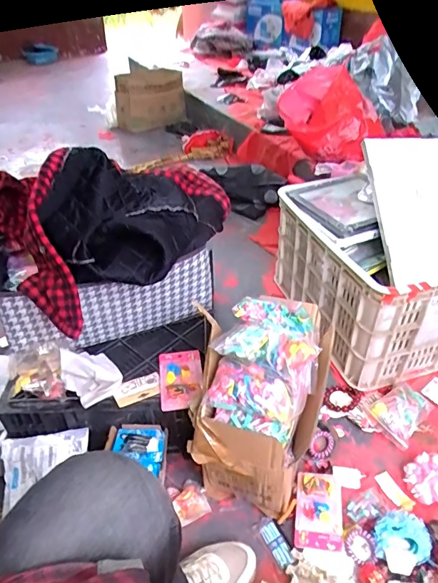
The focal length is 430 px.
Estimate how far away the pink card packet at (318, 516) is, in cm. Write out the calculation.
Endpoints: (322, 473), (318, 549)
Actual size: about 13.5 cm
Size in the image = sqrt((322 - 318)^2 + (549 - 473)^2) = 76 px
Depth = focal length * actual size / size in the image = 430 * 13.5 / 76 = 76.4 cm
